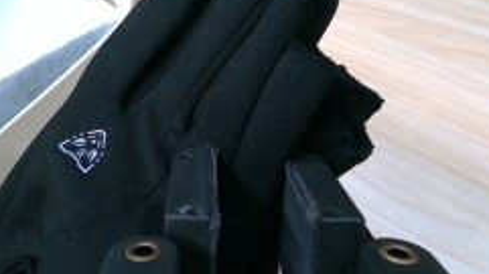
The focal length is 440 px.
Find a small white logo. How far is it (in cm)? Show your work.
Position in the image: (82, 145)
Endpoints: (73, 158), (104, 130)
Apparent span = √((104 - 73)² + (158 - 130)²) = 42 px
Physical span ≈ 1.1 cm
Depth = focal length × physical span / apparent span = 440 × 1.1 / 42 = 11.5 cm
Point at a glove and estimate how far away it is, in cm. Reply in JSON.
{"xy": [212, 74], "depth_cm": 10.7}
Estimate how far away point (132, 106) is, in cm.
11.8
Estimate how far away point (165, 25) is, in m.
0.12
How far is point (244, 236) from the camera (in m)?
0.09
